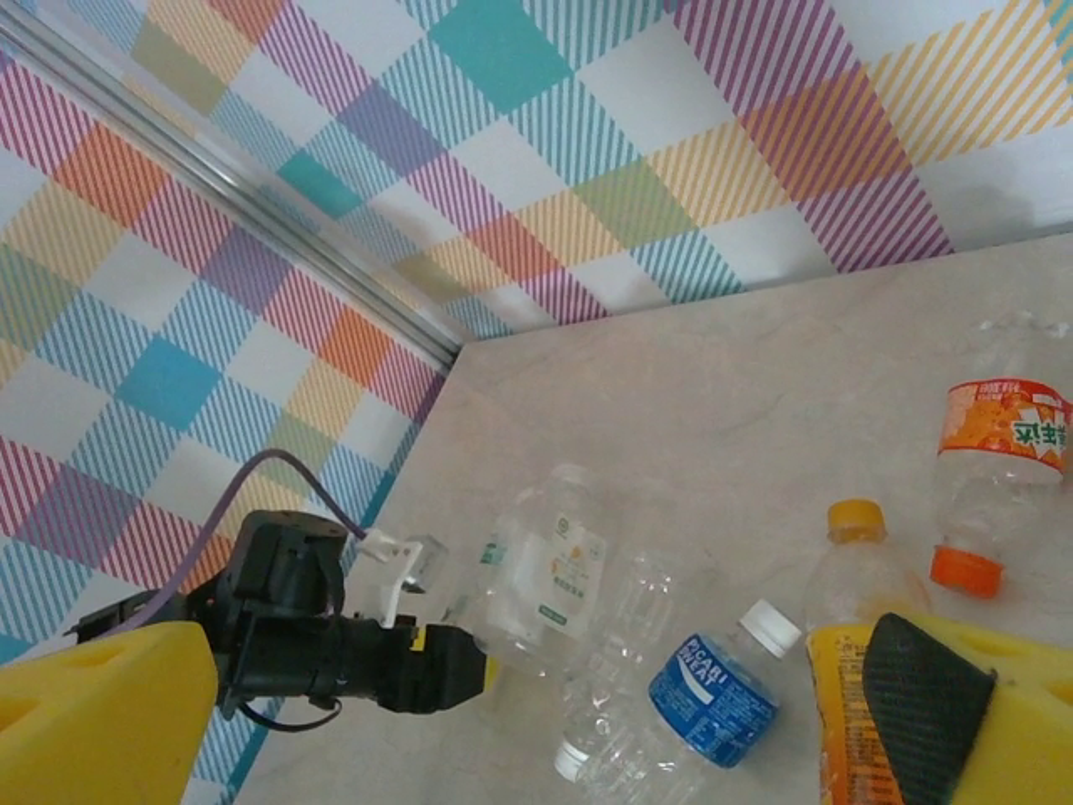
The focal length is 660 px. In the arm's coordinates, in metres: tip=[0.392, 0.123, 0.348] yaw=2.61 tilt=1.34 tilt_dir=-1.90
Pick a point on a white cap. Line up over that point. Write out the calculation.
White cap: at (773, 629)
Spot straight below the gripper: below the picture
Error right in the picture ≈ -0.065 m
Error up in the picture ≈ 0.140 m
Picture right, in the arm's axes = (cos(yaw), sin(yaw)) = (cos(2.61), sin(2.61)) = (-0.862, 0.507)
Picture up, in the arm's axes = (-sin(yaw), cos(yaw)) = (-0.507, -0.862)
Move = error right · picture right + error up · picture up = -0.065 · (-0.862, 0.507) + 0.140 · (-0.507, -0.862) = (-0.015, -0.154) m
Target = tip + move = (0.392, 0.123) + (-0.015, -0.154) = (0.377, -0.031) m
Length of the move = √((-0.015)² + (-0.154)²) = 0.155 m
Already lined up (within 0.02 m)? 0.155 ≥ 0.02, so no
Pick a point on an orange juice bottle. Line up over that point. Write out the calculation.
Orange juice bottle: at (859, 582)
Spot straight below the gripper: below the picture
Error right in the picture ≈ -0.011 m
Error up in the picture ≈ 0.147 m
Picture right, in the arm's axes = (cos(yaw), sin(yaw)) = (cos(2.61), sin(2.61)) = (-0.862, 0.507)
Picture up, in the arm's axes = (-sin(yaw), cos(yaw)) = (-0.507, -0.862)
Move = error right · picture right + error up · picture up = -0.011 · (-0.862, 0.507) + 0.147 · (-0.507, -0.862) = (-0.065, -0.132) m
Target = tip + move = (0.392, 0.123) + (-0.065, -0.132) = (0.327, -0.009) m
Length of the move = √((-0.065)² + (-0.132)²) = 0.147 m
Already lined up (within 0.02 m)? 0.147 ≥ 0.02, so no
